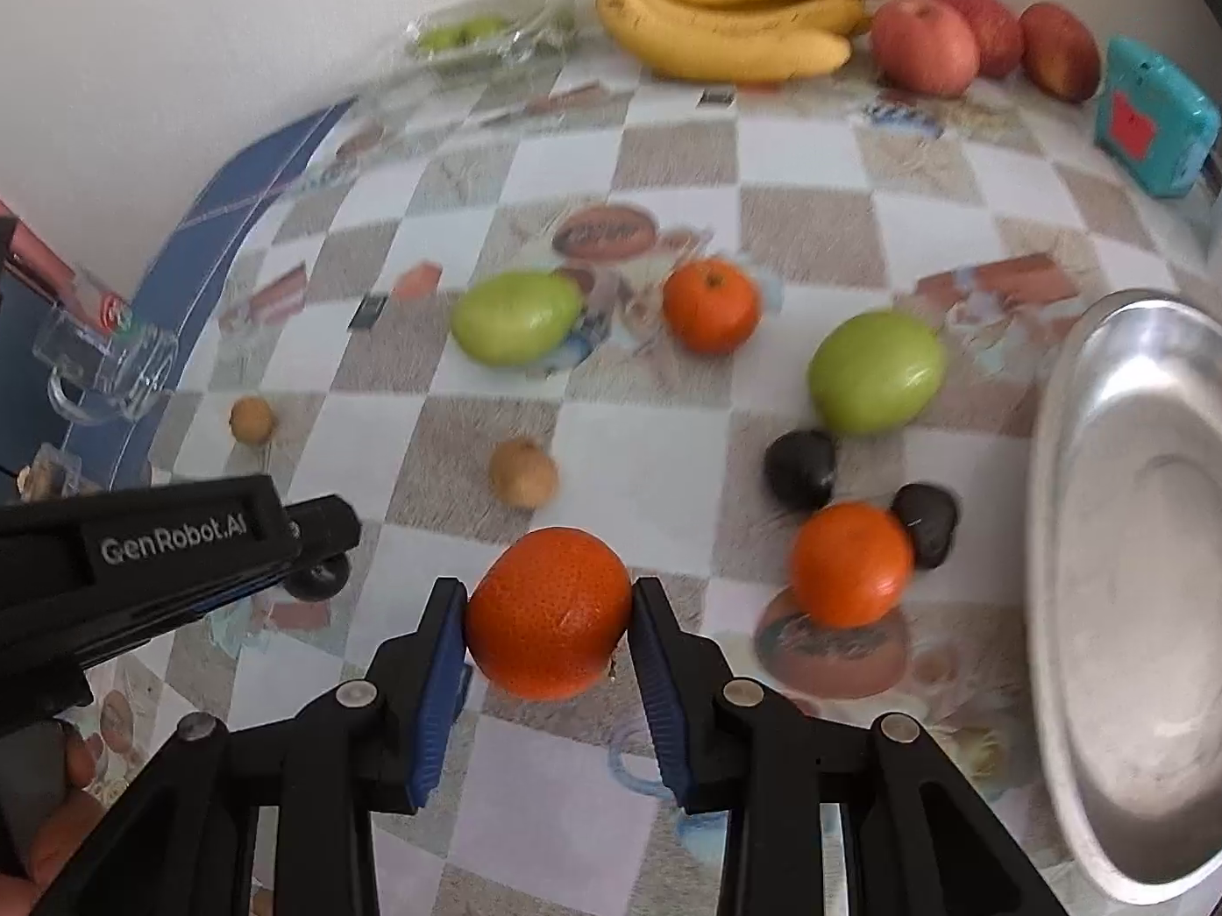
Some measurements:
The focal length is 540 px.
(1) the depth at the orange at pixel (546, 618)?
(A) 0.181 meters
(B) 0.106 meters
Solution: B
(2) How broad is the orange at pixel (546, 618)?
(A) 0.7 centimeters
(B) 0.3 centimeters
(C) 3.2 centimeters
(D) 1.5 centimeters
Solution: C
